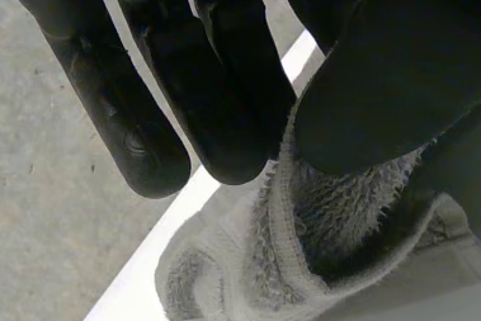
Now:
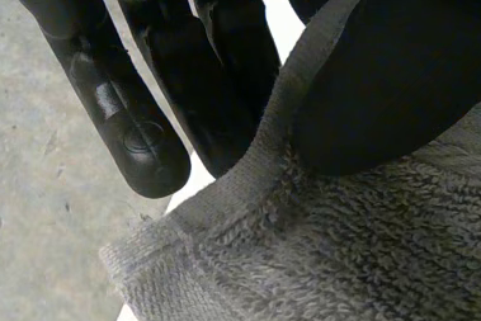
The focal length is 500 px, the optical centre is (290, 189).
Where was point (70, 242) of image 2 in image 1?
[88, 200]
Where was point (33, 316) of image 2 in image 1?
[41, 258]
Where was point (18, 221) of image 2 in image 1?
[47, 171]
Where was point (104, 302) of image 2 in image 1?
[106, 261]
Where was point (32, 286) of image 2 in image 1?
[46, 231]
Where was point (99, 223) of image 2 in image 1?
[118, 189]
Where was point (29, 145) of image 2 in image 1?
[72, 105]
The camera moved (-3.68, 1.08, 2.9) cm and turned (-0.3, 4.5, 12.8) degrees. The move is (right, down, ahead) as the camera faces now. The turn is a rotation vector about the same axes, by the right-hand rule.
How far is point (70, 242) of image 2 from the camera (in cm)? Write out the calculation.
Match in image 1: (88, 200)
Lens distortion: small
Without the rotation = (88, 200) rotated by (0.3, -4.5, -12.8) degrees = (49, 248)
Parallax in x = 49 - 70 = -21 px
Pixels from centre = 49 - 290 = -241 px
Depth = (focal length · move right - pixels from centre · move ahead) / parallax = (500 · (-3.68) - (-241) · 2.9) / (-21) = (-1840 - (-698.9)) / (-21) = -1141.1 / (-21) = 54.3 cm
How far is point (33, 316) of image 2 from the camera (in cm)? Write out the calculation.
Match in image 1: (41, 258)
Lens distortion: small
Without the rotation = (41, 258) rotated by (0.3, -4.5, -12.8) degrees = (13, 318)
Parallax in x = 13 - 33 = -20 px
Pixels from centre = 13 - 290 = -277 px
Depth = (focal length · move right - pixels from centre · move ahead) / parallax = (500 · (-3.68) - (-277) · 2.9) / (-20) = (-1840 - (-803.3)) / (-20) = -1036.7 / (-20) = 51.8 cm
